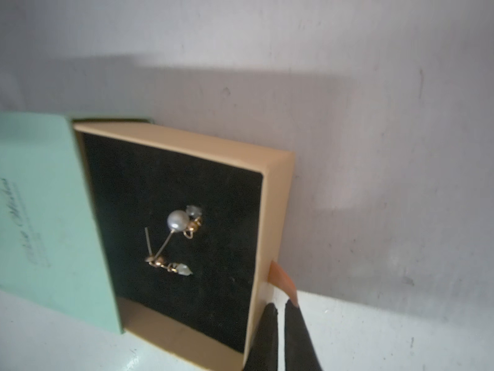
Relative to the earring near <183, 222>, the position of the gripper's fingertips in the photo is lower.
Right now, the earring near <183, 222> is 2.1 inches from the gripper tips.
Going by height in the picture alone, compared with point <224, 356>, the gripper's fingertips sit higher.
